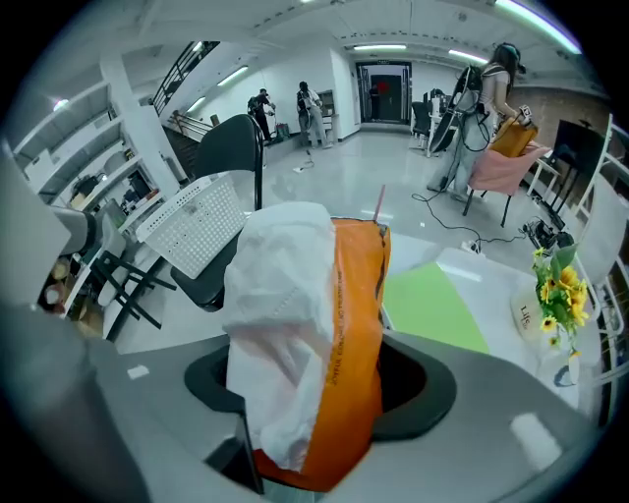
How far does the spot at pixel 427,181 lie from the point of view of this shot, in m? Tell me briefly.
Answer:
It's about 1.400 m away.
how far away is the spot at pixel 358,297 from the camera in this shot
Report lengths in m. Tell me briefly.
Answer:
About 0.079 m from the camera.
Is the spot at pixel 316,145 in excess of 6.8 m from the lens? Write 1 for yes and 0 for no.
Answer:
0
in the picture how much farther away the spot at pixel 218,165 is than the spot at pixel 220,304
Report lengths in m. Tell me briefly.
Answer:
The spot at pixel 218,165 is farther by 0.058 m.
